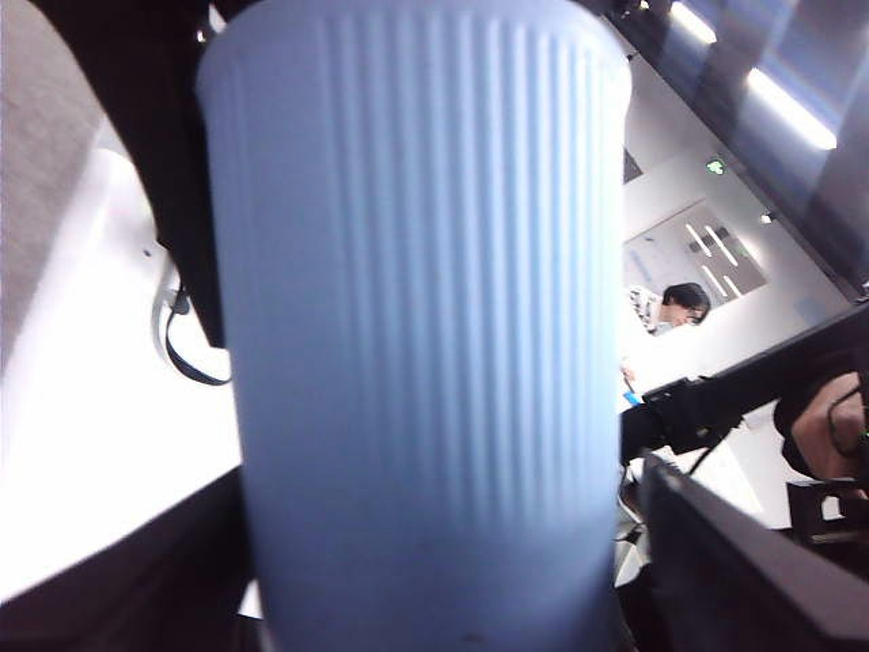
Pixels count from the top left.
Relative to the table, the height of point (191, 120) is 0.213 meters.
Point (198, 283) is 0.194 meters above the table.
